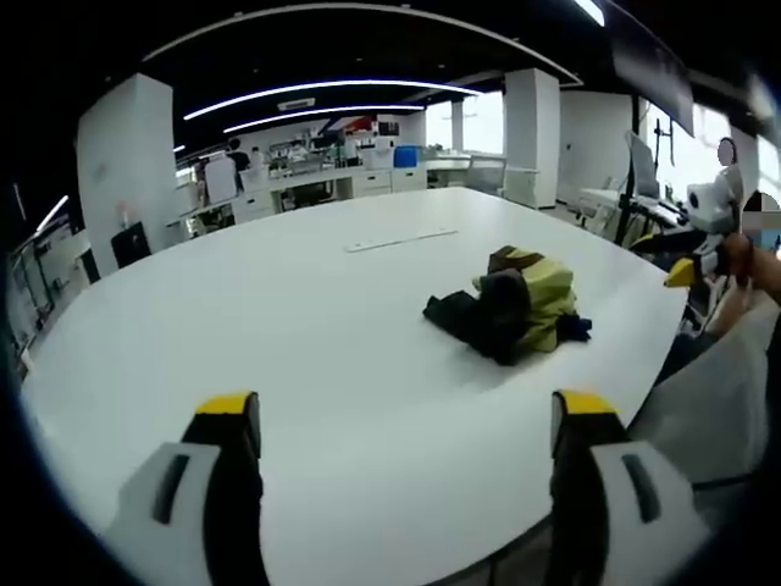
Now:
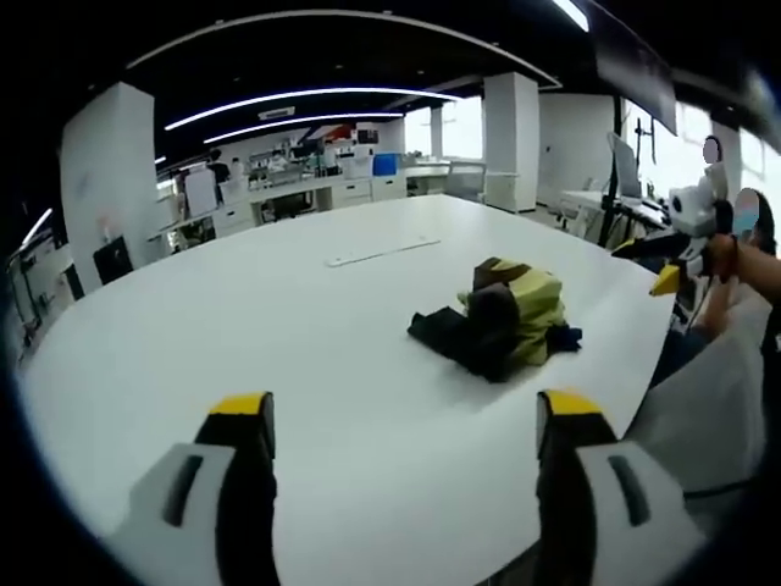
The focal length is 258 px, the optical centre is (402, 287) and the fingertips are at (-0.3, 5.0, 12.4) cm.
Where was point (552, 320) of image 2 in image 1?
[562, 308]
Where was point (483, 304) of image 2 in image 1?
[495, 287]
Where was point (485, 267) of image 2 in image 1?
[500, 255]
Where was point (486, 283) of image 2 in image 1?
[500, 268]
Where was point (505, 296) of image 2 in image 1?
[518, 280]
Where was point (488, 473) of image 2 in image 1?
[493, 453]
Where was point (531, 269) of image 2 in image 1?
[544, 258]
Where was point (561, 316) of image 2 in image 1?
[572, 306]
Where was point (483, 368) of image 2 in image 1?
[493, 351]
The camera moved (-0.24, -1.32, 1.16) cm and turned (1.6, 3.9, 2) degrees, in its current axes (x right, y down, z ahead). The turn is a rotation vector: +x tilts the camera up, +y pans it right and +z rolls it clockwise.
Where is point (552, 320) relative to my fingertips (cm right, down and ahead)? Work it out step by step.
In image 1: (562, 308)
Lens distortion: too large to triangulate
Depth ≈ 28.1 cm
Right of the camera ≈ 18.7 cm
Down from the camera ≈ 4.1 cm
Offset = (right, down, depth) − fingertips = (18.7, 4.1, 28.1) − (-0.3, 5.0, 12.4) = (19.0, -0.9, 15.7) cm
Would closing now pinch that exact spot? no
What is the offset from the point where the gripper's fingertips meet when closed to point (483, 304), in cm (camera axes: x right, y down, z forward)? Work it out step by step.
In image 1: (495, 287)
Lens distortion: small
Without the rotation = (495, 287) rotated by (-1.6, -3.9, -2) degrees = (476, 291)
Shift in y = 291 − 304 = -13 px
Pixels from centre = 291 − 287 = 4 px
Depth = (focal length × move down − pixels from centre × move ahead) / shift = (258 × (-1.32) − 4 × 1.16) / (-13) = (-340.56 − 4.64) / (-13) = -345.2 / (-13) = 26.6 cm
Right of the camera ≈ 8.7 cm
Down from the camera ≈ 1.8 cm
Offset = (right, down, depth) − fingertips = (8.7, 1.8, 26.6) − (-0.3, 5.0, 12.4) = (9.0, -3.2, 14.2) cm
Would closing now pinch that exact spot? no
